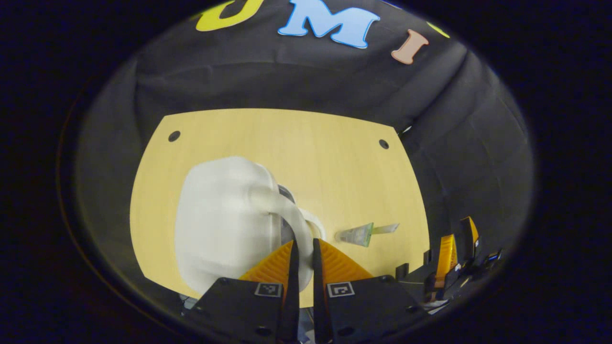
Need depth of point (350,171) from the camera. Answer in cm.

Roughly 54 centimeters from the viewpoint.

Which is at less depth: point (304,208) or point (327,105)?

Should be point (304,208).

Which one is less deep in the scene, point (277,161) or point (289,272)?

Going with point (289,272).

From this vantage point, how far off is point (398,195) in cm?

The depth is 55 centimeters.

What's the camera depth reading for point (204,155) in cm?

Close to 45 centimeters.

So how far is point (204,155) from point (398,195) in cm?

I get 78 centimeters.

